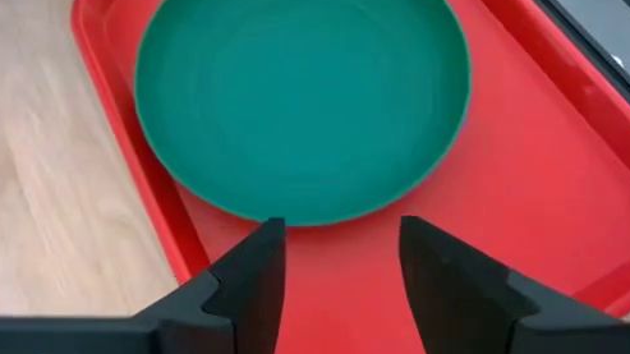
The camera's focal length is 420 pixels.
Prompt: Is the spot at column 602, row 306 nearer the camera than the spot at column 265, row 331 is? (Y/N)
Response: N

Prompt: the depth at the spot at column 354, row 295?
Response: 29.3 cm

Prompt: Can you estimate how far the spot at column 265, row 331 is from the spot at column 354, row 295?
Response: 22.2 cm

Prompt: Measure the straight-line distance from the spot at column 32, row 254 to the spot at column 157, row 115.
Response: 13.7 cm

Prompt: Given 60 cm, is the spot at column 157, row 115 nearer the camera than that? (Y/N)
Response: Y

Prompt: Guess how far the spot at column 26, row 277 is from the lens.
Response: 29.2 cm

